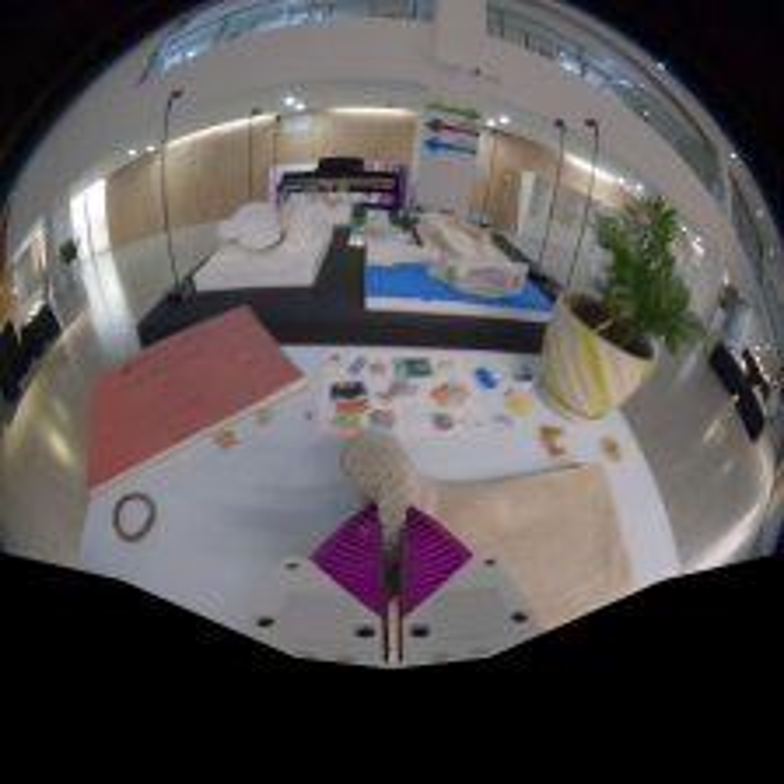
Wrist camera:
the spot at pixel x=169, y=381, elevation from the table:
0.8 inches.
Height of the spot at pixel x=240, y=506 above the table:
0.0 inches.
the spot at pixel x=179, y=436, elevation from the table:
0.6 inches.
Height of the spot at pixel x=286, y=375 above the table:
0.8 inches.
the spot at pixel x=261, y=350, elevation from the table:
0.9 inches.
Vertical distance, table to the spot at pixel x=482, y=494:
1.1 inches.
